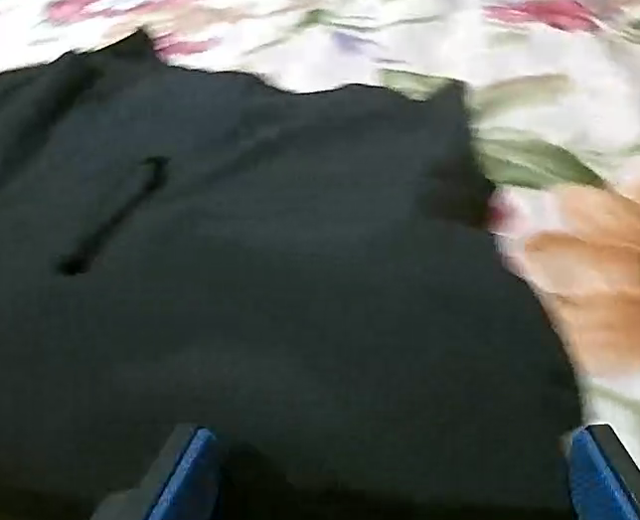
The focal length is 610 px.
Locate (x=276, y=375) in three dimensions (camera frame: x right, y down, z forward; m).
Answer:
(-0.009, 0.024, 0.134)

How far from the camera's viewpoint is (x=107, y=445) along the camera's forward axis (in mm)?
129

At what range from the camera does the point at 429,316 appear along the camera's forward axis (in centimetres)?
14.1

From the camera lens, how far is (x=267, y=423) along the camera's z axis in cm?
12.5

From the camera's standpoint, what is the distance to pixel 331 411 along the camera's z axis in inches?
4.98

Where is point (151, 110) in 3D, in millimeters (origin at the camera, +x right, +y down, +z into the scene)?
(-75, -65, 270)

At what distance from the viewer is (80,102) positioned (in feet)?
0.98

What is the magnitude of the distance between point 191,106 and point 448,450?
0.647 ft

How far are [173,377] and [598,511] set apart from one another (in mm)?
91

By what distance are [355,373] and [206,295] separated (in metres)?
0.04

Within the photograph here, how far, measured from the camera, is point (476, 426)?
0.12 m

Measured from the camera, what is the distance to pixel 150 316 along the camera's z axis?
14.9cm

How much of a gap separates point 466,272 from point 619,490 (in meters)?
0.07

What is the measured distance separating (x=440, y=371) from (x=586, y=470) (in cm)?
4.1

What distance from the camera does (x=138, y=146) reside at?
0.24 m

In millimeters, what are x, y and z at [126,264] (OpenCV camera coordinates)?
(-51, 1, 162)

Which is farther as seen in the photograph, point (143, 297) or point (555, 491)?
point (143, 297)

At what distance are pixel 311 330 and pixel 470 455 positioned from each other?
45 millimetres

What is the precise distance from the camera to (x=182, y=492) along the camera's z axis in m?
0.09
